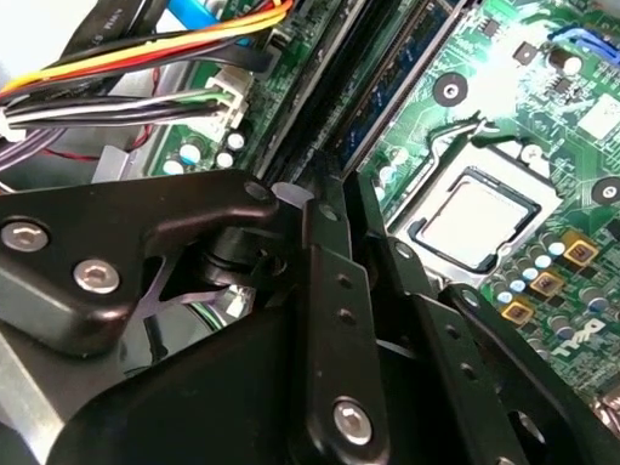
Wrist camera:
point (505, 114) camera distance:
16.9 cm
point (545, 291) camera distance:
20.0 cm
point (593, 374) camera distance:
23.5 cm
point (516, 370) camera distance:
10.8 cm
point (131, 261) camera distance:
7.9 cm
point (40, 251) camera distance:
7.1 cm
